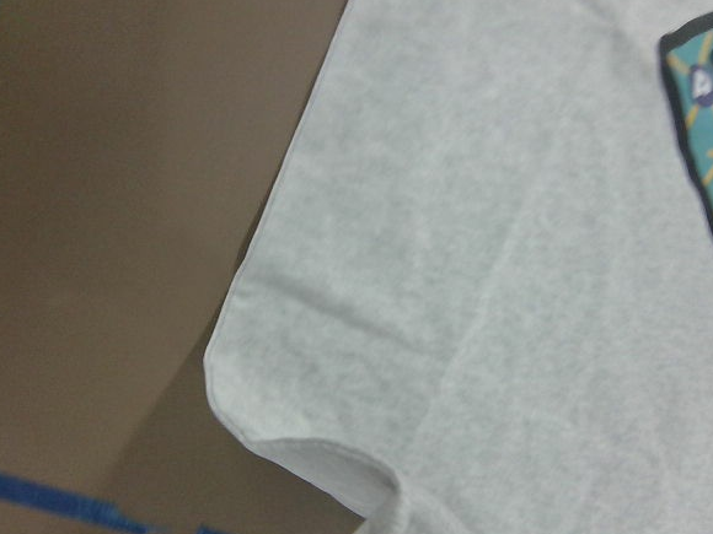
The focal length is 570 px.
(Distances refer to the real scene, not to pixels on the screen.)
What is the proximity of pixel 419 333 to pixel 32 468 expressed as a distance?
178mm

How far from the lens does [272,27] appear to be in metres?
0.246

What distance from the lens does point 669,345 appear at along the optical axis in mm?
334

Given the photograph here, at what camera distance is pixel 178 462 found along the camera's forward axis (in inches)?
9.78

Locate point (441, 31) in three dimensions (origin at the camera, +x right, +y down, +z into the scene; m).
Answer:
(0.040, -0.112, 0.272)

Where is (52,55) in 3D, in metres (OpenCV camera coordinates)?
(-0.118, -0.082, 0.220)

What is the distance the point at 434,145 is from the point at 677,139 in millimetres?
152

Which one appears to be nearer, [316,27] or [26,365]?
[26,365]

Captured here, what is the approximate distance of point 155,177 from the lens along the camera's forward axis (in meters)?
0.237

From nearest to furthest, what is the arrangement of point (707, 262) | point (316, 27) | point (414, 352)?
point (316, 27) < point (414, 352) < point (707, 262)

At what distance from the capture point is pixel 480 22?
0.912 feet

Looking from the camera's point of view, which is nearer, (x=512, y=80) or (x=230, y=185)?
(x=230, y=185)

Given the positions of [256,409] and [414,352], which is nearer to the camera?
[256,409]

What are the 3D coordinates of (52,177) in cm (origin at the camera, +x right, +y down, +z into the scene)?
(-12.0, -3.6, 22.4)

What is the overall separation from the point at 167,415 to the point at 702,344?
0.303m

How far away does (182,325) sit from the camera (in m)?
0.245

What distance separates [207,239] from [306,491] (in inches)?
5.01

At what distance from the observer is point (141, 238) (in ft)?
0.778

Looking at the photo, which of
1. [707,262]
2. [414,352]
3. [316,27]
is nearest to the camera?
[316,27]

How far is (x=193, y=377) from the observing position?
24.8cm

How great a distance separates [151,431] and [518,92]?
236 mm

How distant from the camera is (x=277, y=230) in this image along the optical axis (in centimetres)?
25.4

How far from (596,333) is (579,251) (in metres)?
0.047
